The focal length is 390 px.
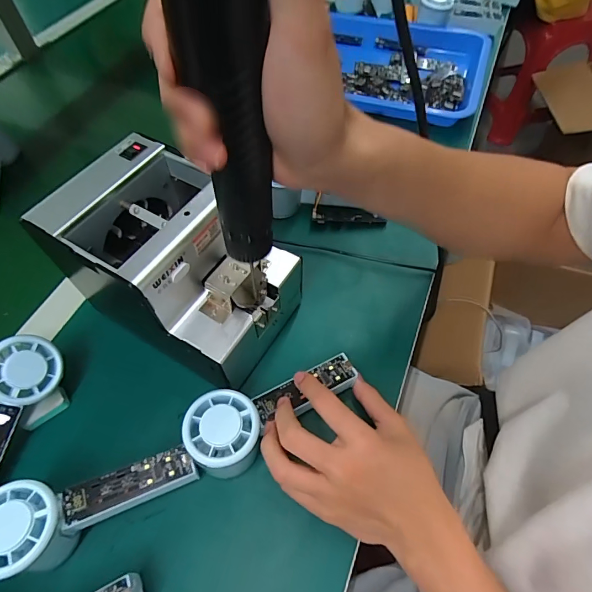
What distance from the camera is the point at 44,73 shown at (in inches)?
28.44

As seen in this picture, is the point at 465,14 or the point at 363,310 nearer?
the point at 363,310

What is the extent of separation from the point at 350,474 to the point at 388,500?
33 mm

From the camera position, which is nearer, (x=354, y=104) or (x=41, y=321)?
(x=41, y=321)

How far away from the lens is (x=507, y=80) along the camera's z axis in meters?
1.78

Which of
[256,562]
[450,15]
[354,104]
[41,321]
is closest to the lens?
[256,562]

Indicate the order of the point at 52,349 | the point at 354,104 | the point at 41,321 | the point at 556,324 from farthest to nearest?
the point at 556,324, the point at 354,104, the point at 41,321, the point at 52,349

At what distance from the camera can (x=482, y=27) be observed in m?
0.68

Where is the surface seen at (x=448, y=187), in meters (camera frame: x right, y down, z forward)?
(0.103, -0.073, 0.260)

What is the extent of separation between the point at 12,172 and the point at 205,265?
429mm

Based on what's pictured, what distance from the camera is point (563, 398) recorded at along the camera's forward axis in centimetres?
33.6

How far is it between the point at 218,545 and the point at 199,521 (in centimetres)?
2.5

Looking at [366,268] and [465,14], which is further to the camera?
[465,14]

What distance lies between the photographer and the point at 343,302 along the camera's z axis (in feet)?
1.41

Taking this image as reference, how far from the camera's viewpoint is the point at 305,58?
0.15 metres

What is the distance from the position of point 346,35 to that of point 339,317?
58.5cm

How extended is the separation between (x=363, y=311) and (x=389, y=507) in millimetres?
200

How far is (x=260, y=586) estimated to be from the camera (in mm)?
291

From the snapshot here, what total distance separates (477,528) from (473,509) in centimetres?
2.9

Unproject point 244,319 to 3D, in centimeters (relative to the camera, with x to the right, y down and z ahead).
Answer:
(-4.3, 2.0, 32.4)

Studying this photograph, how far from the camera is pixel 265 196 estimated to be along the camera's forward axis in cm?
24.3

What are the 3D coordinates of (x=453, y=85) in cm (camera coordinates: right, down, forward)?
(24.8, -33.1, 61.0)

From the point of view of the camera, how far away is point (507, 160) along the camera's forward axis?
293mm
